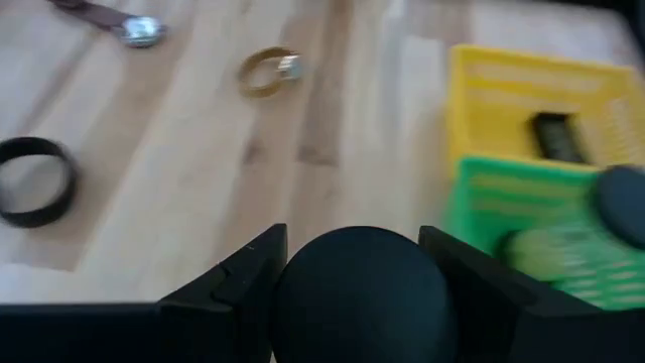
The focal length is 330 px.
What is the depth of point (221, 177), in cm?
26.5
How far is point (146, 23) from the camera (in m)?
0.334
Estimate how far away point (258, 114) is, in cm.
29.8
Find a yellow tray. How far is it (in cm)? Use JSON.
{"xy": [509, 85], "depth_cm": 29.2}
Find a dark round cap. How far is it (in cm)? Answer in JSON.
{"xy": [364, 308], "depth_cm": 7.0}
